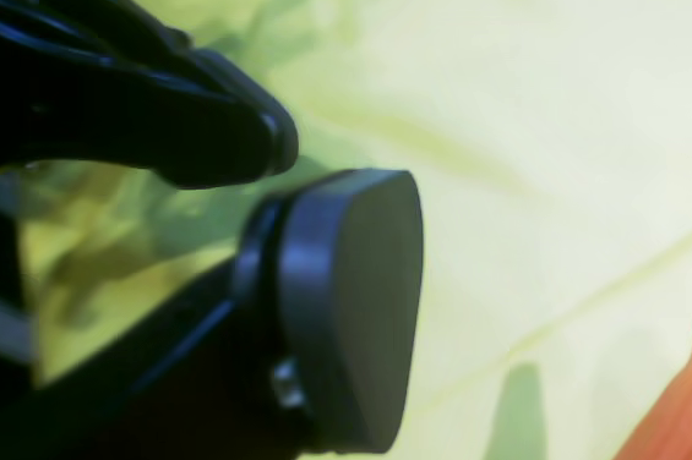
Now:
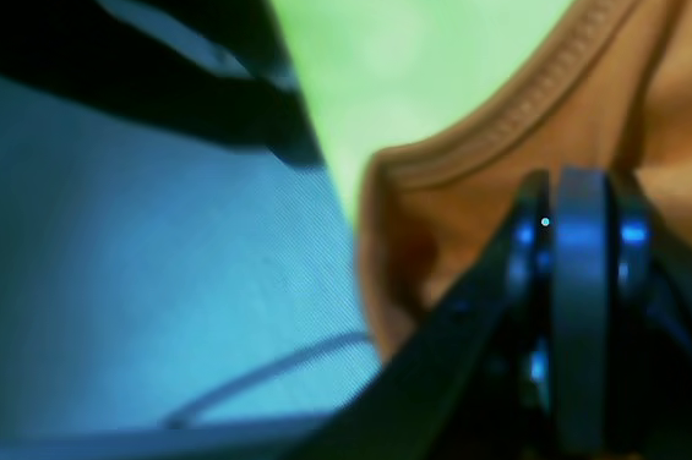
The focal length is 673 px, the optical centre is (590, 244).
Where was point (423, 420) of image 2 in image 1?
on the gripper
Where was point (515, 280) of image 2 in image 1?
on the gripper
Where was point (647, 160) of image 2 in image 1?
out of view
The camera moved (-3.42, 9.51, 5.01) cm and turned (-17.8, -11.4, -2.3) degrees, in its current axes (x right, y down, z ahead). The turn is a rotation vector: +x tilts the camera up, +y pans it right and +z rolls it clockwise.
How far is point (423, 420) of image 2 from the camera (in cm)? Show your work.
Same point in image 1: it moves with the camera, so can't triangulate
Depth ≈ 6.5 cm
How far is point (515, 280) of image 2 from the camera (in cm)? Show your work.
Same point in image 1: it moves with the camera, so can't triangulate
Depth ≈ 9.1 cm
